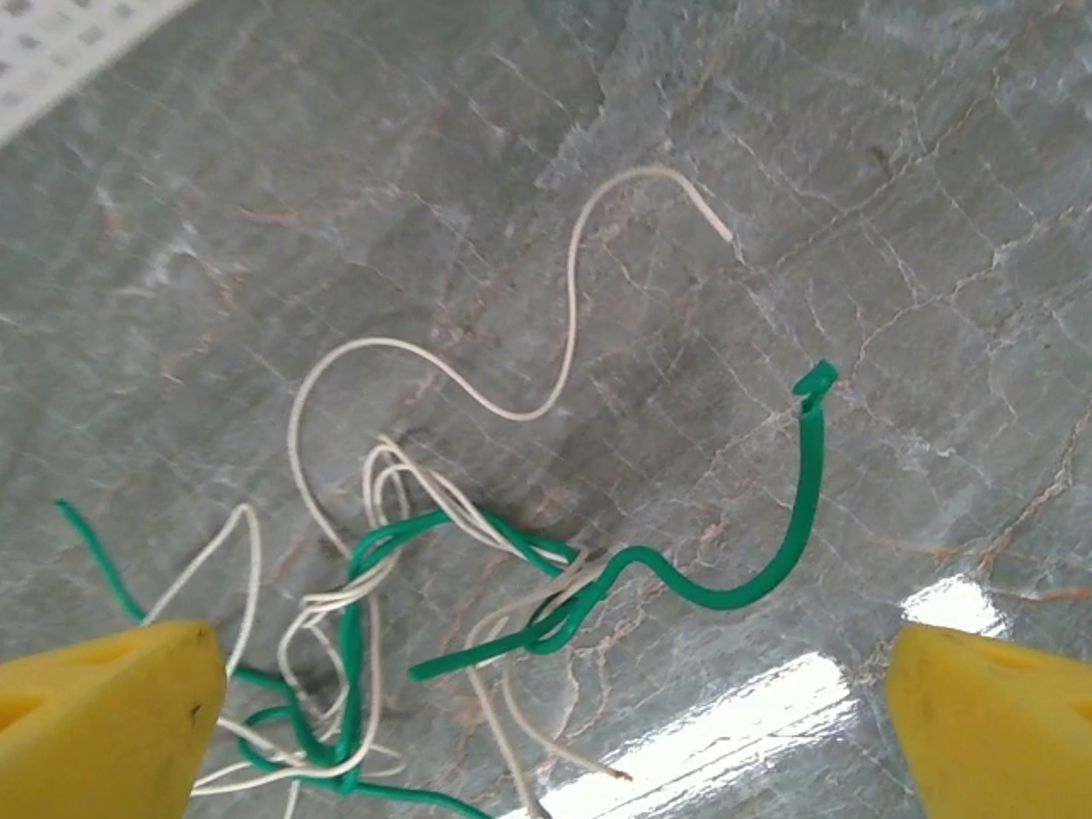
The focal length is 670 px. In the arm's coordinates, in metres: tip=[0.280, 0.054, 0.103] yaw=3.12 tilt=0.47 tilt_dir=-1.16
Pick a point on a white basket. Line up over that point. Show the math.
White basket: pixel (55, 41)
Going straight down, the gripper lands at: (624, 522)
Gap right in the image ≈ -0.147 m
Gap up in the image ≈ 0.128 m
Image right, in the arm's axes = (cos(yaw), sin(yaw)) = (cos(3.12), sin(3.12)) = (-1.000, 0.022)
Image up, in the arm's axes = (-sin(yaw), cos(yaw)) = (-0.022, -1.000)
Move = gap right × image right + gap up × image up = -0.147 × (-1.000, 0.022) + 0.128 × (-0.022, -1.000) = (0.144, -0.131) m
Target = tip + move = (0.280, 0.054) + (0.144, -0.131) = (0.424, -0.077) m
Distance to move = √(0.144² + (-0.131)²) = 0.195 m
Already lined up (within 0.02 m)? 0.195 ≥ 0.02, so no
